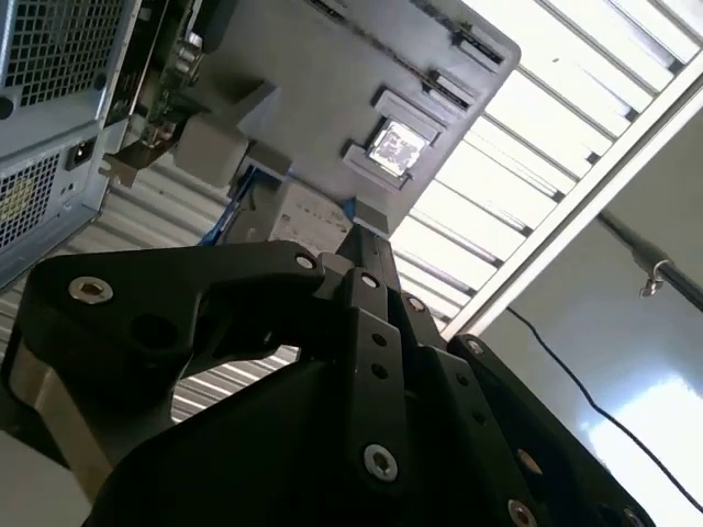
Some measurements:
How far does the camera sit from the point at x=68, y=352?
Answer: 2.6 inches
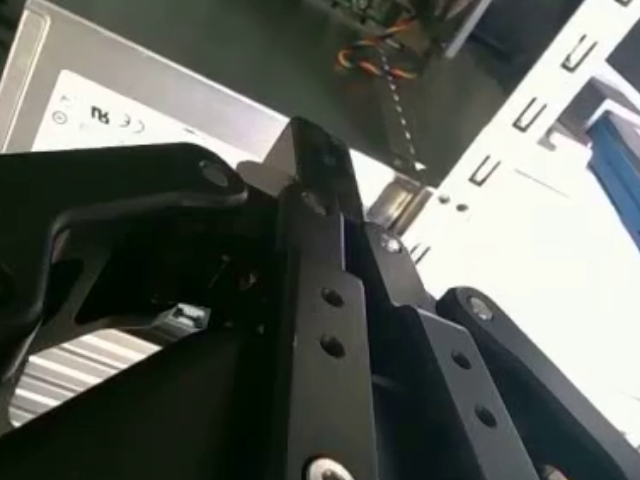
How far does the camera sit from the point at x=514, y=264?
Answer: 18.1 inches
